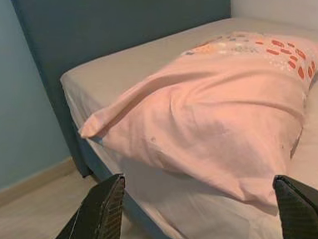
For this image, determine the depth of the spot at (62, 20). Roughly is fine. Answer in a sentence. In camera coordinates, the spot at (62, 20) has a depth of 1101 mm.
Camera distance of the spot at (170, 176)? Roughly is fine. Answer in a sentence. The image puts the spot at (170, 176) at a depth of 652 mm.
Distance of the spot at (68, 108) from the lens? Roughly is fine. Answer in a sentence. From where the picture was taken, the spot at (68, 108) is about 1201 mm away.
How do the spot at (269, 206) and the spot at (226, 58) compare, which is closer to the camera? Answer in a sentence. Looking at the spot at (269, 206) and the spot at (226, 58), what sits nearer the lens is the spot at (269, 206).
